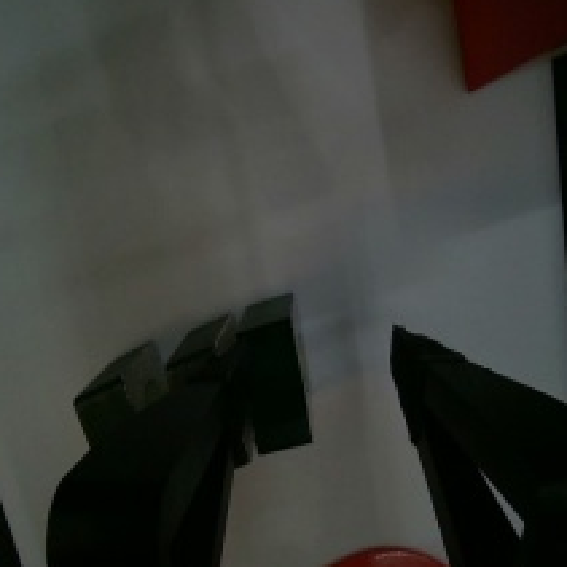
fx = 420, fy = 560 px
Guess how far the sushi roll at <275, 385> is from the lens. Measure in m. 0.148m
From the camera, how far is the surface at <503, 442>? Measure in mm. 77mm
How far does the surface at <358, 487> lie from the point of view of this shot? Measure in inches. 7.7in
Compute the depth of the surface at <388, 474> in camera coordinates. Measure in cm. 19.4cm
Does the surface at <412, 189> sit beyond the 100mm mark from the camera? Yes
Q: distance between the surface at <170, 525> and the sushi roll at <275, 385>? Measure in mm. 76mm
